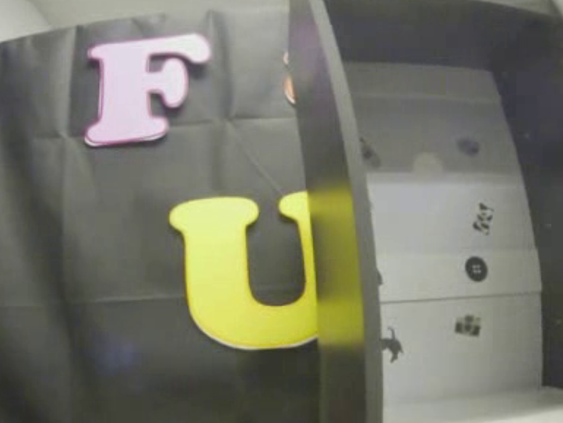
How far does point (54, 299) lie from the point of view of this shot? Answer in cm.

77.6 cm

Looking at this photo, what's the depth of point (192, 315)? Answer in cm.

77.5 cm

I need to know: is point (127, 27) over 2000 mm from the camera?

No

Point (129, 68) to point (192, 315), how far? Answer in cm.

64.5 cm

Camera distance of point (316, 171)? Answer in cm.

57.9 cm

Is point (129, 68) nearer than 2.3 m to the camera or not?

Yes

